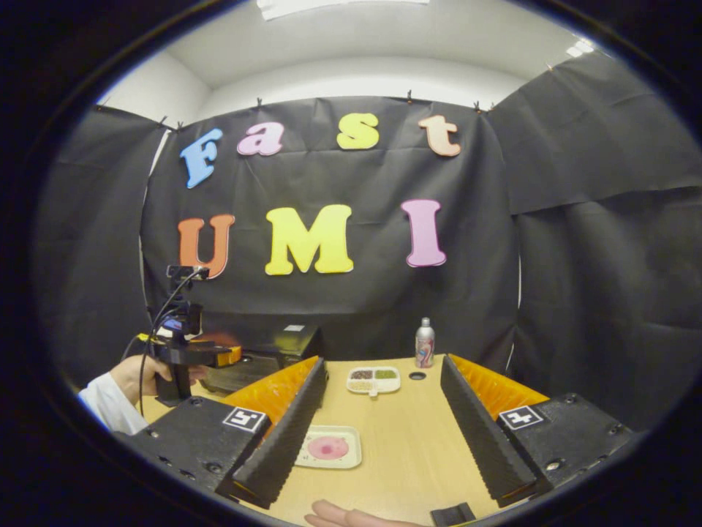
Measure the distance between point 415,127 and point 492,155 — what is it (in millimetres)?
435

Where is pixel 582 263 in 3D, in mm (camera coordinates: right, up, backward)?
(775, 5, -507)

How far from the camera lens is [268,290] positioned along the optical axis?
929mm

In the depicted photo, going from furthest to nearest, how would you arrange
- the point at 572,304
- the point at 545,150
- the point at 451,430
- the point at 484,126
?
1. the point at 484,126
2. the point at 545,150
3. the point at 572,304
4. the point at 451,430

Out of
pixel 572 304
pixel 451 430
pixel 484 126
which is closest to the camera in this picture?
pixel 451 430

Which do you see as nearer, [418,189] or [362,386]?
[362,386]

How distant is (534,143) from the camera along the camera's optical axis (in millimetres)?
694

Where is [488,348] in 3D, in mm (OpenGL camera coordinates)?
(609, -434, -867)

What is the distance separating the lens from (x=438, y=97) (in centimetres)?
105.4

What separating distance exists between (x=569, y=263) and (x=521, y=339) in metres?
0.46

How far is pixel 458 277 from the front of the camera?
0.93 metres

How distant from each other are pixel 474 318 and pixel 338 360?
0.61 meters

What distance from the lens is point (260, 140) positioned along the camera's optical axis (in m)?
0.97

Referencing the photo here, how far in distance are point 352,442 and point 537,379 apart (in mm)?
839

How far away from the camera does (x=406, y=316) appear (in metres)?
0.92

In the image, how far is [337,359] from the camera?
2.963 ft

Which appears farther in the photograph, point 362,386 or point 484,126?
point 484,126

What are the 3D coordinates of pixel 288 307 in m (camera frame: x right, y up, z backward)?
(-0.257, -0.201, -0.925)

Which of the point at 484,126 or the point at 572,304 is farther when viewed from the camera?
the point at 484,126

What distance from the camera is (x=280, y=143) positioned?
3.211ft

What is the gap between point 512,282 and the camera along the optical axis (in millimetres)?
865

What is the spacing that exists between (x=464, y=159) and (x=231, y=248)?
46.26 inches

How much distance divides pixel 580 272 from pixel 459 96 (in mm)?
1430
